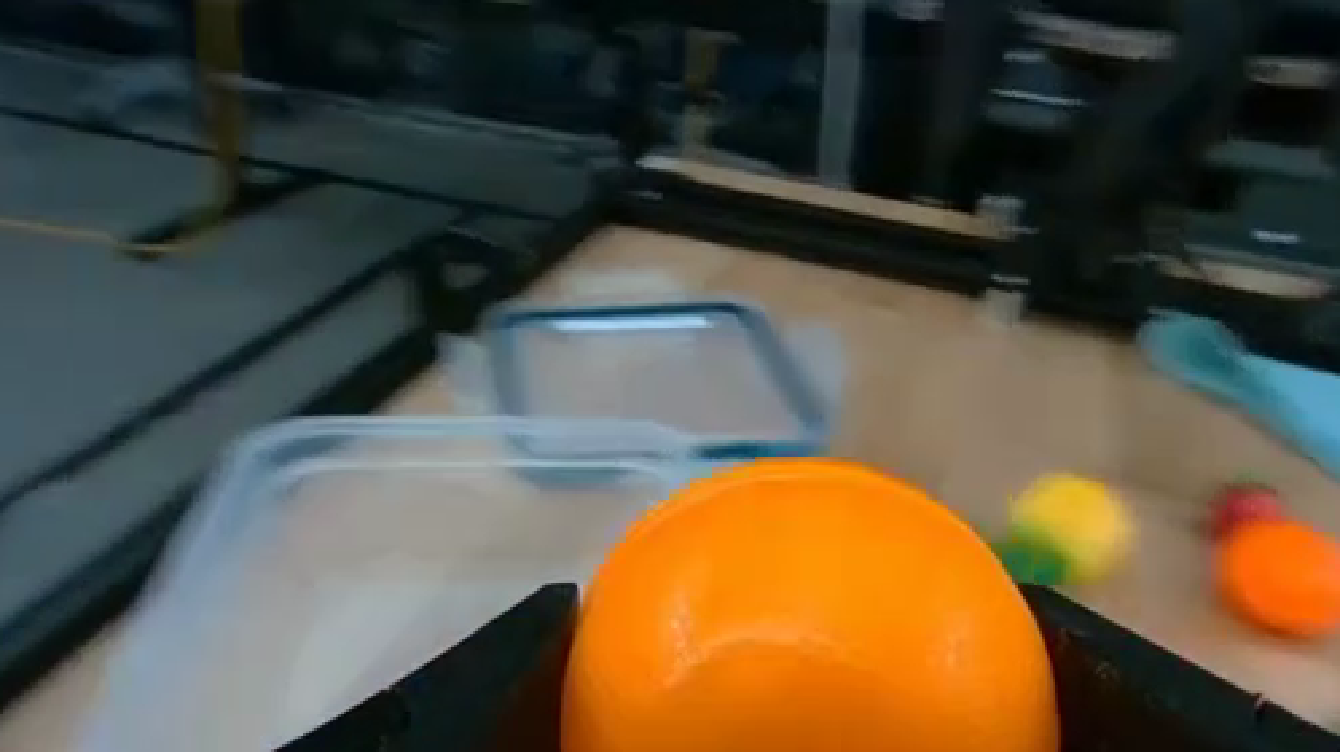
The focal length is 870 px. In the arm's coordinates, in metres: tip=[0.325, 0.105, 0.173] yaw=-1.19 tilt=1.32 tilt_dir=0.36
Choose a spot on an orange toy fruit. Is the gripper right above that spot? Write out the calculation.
Orange toy fruit: pixel (809, 707)
Spot straight below the gripper: (800, 628)
Offset right in the picture ~ -0.004 m
Offset up in the picture ~ -0.028 m
Picture right, in the arm's axes = (cos(yaw), sin(yaw)) = (cos(-1.19), sin(-1.19)) = (0.372, -0.928)
Picture up, in the arm's axes = (-sin(yaw), cos(yaw)) = (0.928, 0.372)
Move = offset right * picture right + offset up * picture up = -0.004 * (0.372, -0.928) + (-0.028) * (0.928, 0.372) = (-0.027, -0.007) m
New position = tip + move = (0.325, 0.105) + (-0.027, -0.007) = (0.298, 0.098) m
Length of the move = sqrt((-0.027)**2 + (-0.007)**2) = 0.028 m
Lined up (within 0.02 m)? 0.028 >= 0.02, so no
